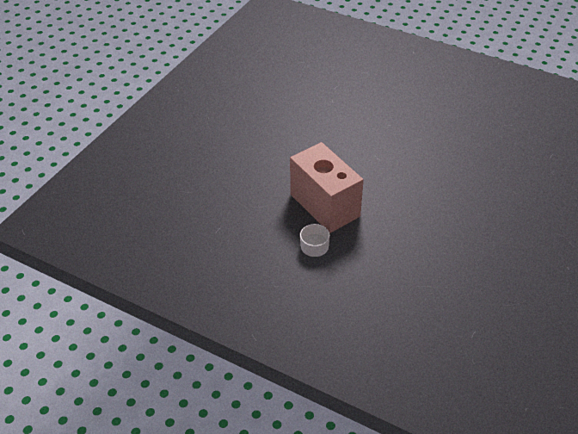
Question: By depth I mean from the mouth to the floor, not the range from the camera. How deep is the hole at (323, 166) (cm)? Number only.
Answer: 1.3

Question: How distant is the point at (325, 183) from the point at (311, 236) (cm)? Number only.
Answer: 7.7

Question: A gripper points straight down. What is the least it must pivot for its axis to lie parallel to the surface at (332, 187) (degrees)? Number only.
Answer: 90

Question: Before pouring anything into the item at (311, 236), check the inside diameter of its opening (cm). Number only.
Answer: 3.7

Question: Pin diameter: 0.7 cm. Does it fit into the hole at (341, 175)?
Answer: Yes

